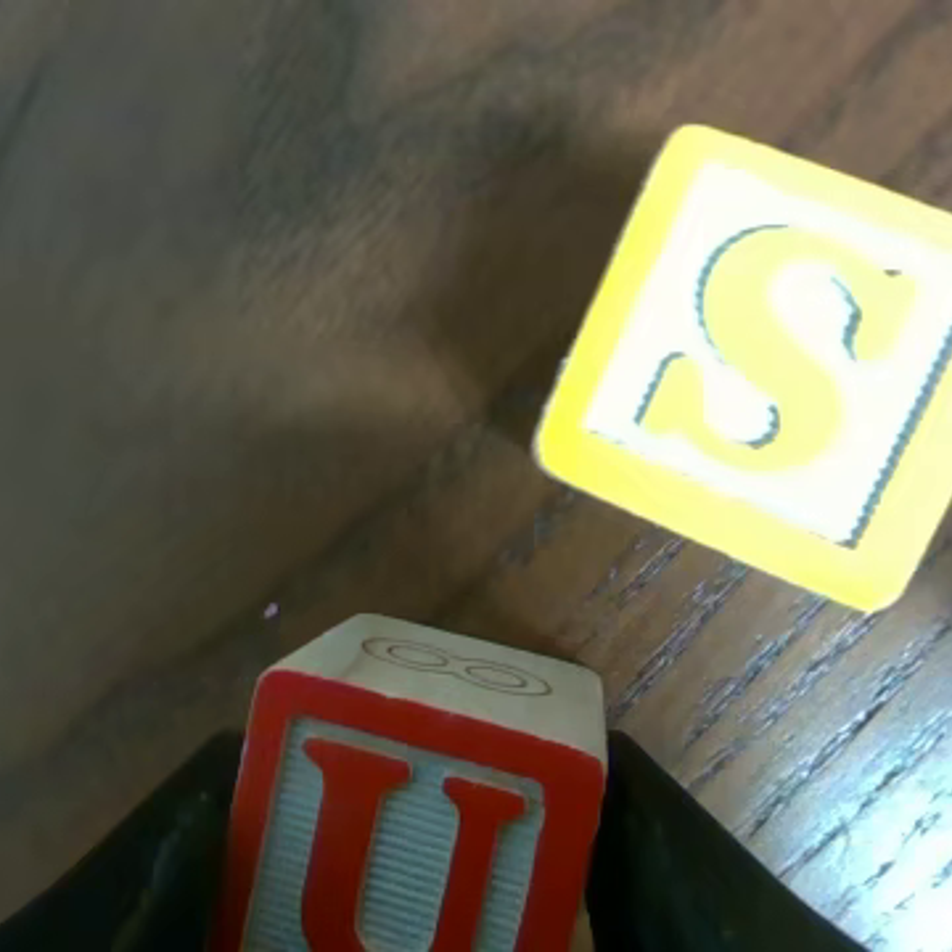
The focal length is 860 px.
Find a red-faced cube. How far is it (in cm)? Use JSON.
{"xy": [421, 778], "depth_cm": 7.0}
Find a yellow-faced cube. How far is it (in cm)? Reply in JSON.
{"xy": [805, 334], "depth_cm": 6.6}
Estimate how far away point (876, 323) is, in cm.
6.5
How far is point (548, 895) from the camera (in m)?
0.068
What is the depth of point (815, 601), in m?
0.094
